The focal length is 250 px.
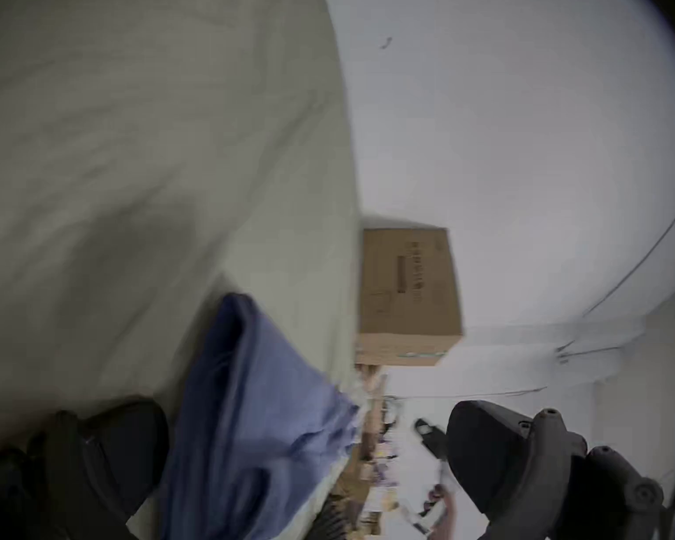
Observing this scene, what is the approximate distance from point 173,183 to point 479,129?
1.11m

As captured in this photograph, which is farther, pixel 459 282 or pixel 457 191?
pixel 459 282

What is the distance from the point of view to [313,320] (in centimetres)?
30.5

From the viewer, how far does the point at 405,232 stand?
4.376ft

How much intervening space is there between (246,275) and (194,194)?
0.06m

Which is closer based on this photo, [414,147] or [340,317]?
[340,317]

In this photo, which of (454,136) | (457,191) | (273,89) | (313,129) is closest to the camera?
(273,89)

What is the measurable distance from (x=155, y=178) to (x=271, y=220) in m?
0.11

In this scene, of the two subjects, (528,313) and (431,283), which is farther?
(528,313)

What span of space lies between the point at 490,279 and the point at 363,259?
111.7cm

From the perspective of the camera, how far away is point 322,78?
1.226ft

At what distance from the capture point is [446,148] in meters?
0.92

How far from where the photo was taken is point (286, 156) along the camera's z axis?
20.2 cm

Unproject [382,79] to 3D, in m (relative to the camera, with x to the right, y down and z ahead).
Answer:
(0.176, -0.669, 0.714)

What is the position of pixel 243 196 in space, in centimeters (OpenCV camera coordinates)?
(-5.3, -4.3, 13.3)

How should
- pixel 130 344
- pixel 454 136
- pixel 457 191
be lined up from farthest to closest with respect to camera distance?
1. pixel 457 191
2. pixel 454 136
3. pixel 130 344

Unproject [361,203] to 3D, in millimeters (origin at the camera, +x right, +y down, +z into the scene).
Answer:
(124, -334, 1228)

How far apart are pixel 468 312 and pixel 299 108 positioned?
94.49 inches

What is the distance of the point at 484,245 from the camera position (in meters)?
1.39

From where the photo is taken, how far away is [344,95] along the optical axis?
2.485 ft

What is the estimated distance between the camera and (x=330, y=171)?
0.42 meters

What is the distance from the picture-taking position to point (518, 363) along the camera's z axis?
2676 mm

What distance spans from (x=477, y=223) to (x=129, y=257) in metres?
1.48
